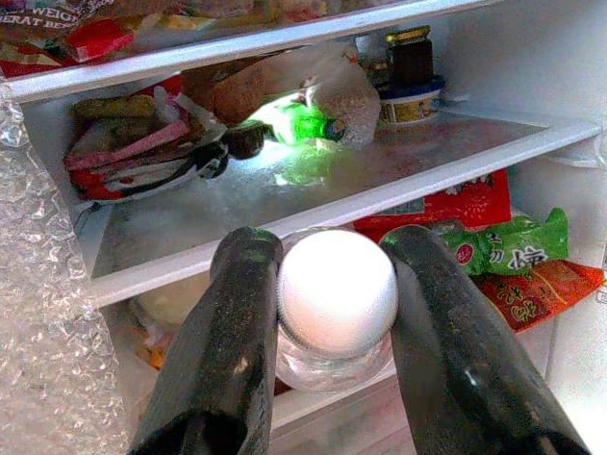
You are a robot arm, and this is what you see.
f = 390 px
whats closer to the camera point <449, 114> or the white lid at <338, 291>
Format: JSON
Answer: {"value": "white lid at <338, 291>"}
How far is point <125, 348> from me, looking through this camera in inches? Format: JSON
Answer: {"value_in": 14.7}
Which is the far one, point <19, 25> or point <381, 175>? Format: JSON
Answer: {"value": "point <381, 175>"}
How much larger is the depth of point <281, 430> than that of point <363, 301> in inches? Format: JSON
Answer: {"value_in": 13.2}
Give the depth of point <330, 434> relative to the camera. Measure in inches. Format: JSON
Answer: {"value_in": 18.1}
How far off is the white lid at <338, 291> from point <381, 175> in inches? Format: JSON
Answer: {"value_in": 13.6}
